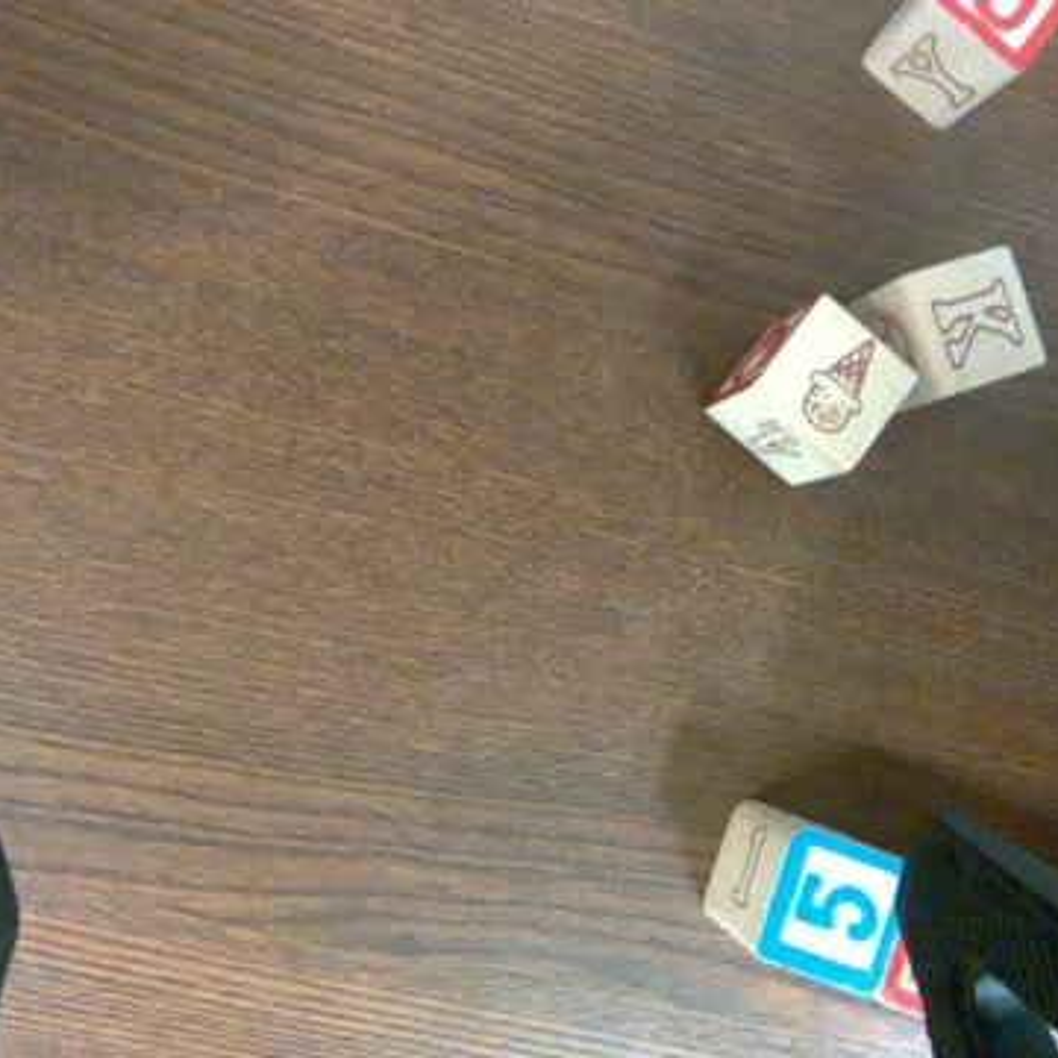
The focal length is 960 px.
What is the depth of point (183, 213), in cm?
23.0
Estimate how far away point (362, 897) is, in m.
0.224
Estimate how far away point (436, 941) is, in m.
0.226
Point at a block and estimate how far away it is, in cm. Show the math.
Pixel: (818, 386)
Endpoints: (761, 456), (865, 332)
Size in pixels = √((865 − 761)² + (456 − 332)²) = 162 px
Actual size ≈ 3.7 cm
Distance from the camera = focal length × actual size ÷ size in pixels = 960 × 3.7 ÷ 162 = 21.9 cm
